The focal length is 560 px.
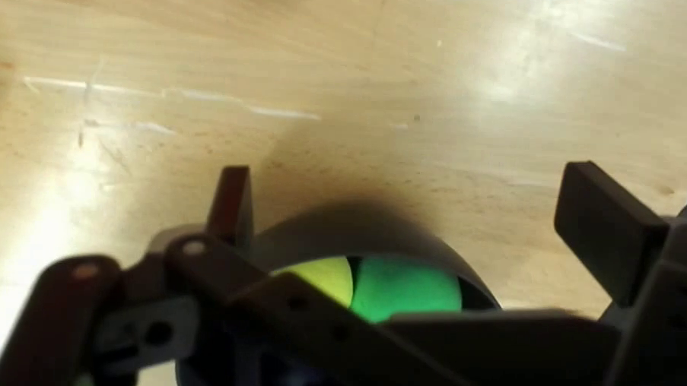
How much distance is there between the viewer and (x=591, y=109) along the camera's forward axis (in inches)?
10.99

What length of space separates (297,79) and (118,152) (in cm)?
9.9

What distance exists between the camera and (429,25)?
250mm

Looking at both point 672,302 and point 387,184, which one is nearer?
point 672,302

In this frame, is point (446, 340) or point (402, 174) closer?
point (446, 340)

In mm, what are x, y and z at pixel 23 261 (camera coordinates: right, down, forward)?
(-181, 39, 312)

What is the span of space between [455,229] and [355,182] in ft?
0.218

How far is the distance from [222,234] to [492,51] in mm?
185

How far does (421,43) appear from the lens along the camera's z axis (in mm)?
255

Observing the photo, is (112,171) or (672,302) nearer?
(672,302)

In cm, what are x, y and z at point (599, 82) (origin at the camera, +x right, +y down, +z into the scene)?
(12.3, -5.3, 27.0)

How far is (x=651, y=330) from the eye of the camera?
82 millimetres

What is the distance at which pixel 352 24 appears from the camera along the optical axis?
0.249 meters

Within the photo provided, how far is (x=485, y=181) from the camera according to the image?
0.984ft

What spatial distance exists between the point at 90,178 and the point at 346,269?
141mm

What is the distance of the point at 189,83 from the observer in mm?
259

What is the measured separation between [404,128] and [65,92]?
164 mm

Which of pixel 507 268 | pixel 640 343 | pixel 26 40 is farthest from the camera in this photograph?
pixel 507 268

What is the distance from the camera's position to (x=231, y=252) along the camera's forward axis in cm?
10.8

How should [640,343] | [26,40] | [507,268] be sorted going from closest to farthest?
[640,343]
[26,40]
[507,268]

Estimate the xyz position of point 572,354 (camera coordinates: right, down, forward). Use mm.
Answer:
(35, 24, 87)

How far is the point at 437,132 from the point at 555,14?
0.249 ft

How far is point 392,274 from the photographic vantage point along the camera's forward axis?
0.290 metres
